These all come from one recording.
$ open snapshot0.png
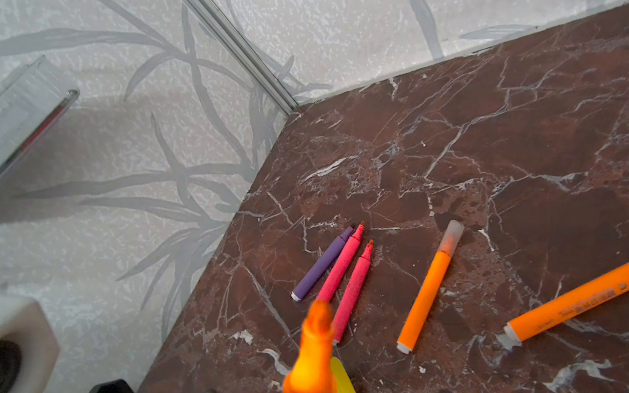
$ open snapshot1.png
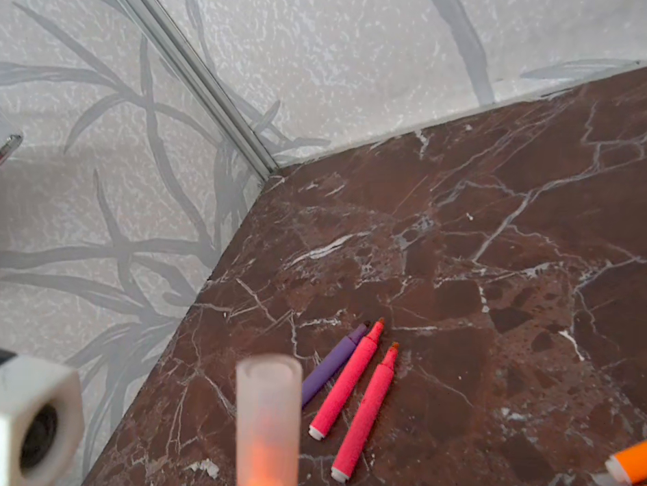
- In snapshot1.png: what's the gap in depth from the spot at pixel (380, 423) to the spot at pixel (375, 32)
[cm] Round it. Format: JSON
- {"value_cm": 24}
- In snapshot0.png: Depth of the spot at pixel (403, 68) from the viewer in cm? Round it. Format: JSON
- {"value_cm": 61}
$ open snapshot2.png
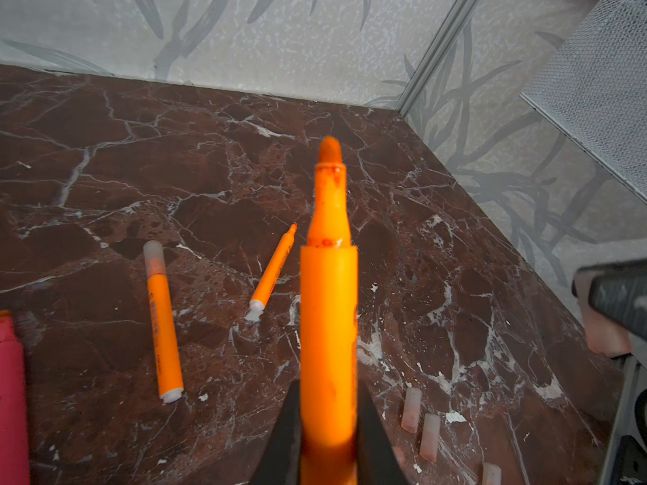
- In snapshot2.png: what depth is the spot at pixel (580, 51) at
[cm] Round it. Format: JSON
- {"value_cm": 44}
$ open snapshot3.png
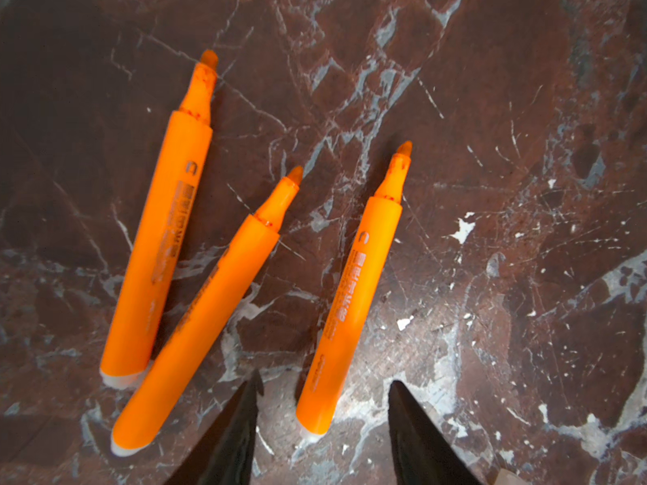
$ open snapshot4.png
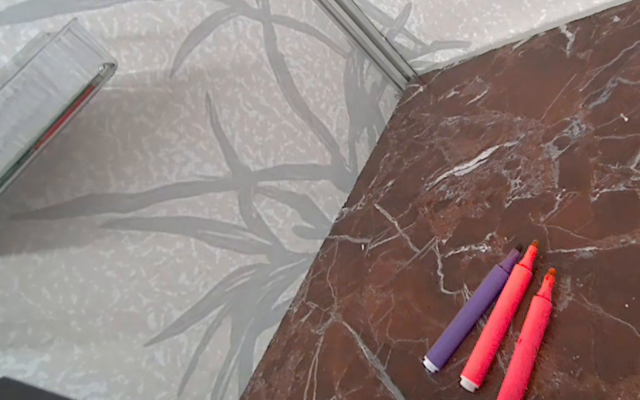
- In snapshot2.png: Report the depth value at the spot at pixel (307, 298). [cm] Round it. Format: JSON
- {"value_cm": 7}
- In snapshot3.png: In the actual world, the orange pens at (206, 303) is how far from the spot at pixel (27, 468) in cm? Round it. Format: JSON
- {"value_cm": 10}
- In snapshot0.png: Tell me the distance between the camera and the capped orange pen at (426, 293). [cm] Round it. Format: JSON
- {"value_cm": 30}
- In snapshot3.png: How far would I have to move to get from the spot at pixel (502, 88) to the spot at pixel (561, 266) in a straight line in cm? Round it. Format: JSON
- {"value_cm": 9}
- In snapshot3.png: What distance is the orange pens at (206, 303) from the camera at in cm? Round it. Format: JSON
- {"value_cm": 11}
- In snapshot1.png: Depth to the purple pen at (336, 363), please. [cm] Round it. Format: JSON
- {"value_cm": 44}
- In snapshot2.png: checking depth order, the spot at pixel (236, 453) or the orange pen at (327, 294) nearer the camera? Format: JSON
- {"value": "orange pen at (327, 294)"}
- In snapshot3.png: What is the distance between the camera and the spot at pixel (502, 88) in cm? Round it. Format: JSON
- {"value_cm": 13}
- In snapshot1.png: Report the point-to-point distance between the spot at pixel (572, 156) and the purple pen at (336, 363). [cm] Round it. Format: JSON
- {"value_cm": 27}
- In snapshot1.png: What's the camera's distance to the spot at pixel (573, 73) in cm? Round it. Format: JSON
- {"value_cm": 57}
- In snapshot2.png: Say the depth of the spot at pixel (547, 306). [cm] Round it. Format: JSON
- {"value_cm": 49}
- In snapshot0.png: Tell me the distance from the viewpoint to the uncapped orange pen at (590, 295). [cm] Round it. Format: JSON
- {"value_cm": 22}
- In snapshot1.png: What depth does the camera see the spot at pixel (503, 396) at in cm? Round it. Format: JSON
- {"value_cm": 35}
